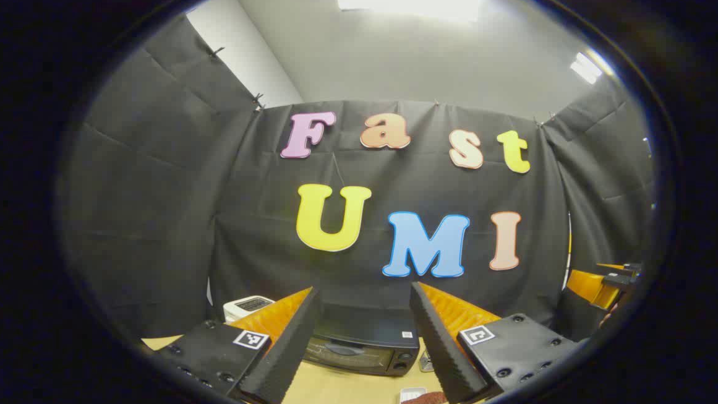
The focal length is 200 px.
spatial distance the black electric oven at <359, 343> to the surface at <267, 126> (centimetres): 136.1
the surface at <450, 307> depth (centimetres): 10.3
the surface at <233, 180> vs the black electric oven at <359, 343> depth delta (centimetres): 56.0
straight-line distance the surface at <233, 180> to the surface at <281, 128> (centimetres): 46.4
more distant: the surface at <480, 266> or the surface at <281, 128>: surface at <281, 128>
depth at the surface at <267, 126> (centimetres): 111.3
depth of the surface at <388, 64> (centimetres): 177.7
viewer distance to the surface at <211, 118> (centimetres): 81.3
